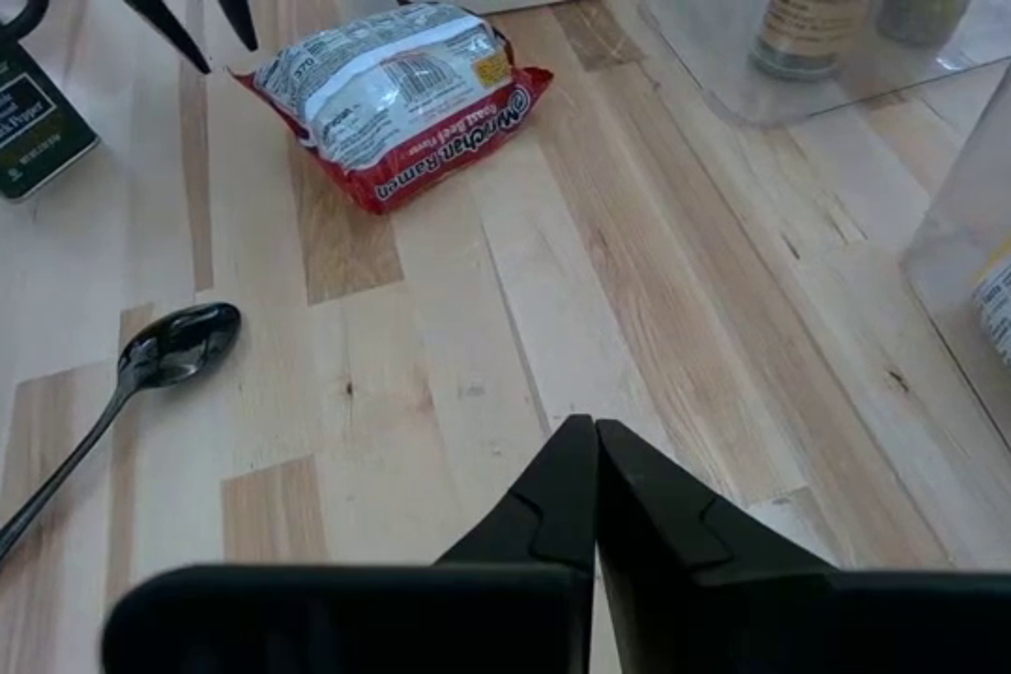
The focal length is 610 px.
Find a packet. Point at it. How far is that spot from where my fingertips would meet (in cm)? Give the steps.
Where the fingertips would meet: pixel (598, 445), depth ≈ 10.9 cm
Packet: pixel (399, 92), depth ≈ 29.3 cm
Forward = object depth - fingertip depth = 29.3 - 10.9 = 18.4 cm
Right of the fingertips ≈ -7.8 cm
Down from the fingertips ≈ -13.9 cm
Total distance = √(forward² + right² + down²) = √(18.4² + (-7.8)² + (-13.9)²) = 24.3 cm
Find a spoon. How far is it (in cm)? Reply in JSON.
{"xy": [178, 347], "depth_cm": 26.1}
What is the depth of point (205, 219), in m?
0.313
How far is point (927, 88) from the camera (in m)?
0.344
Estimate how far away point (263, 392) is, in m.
0.262
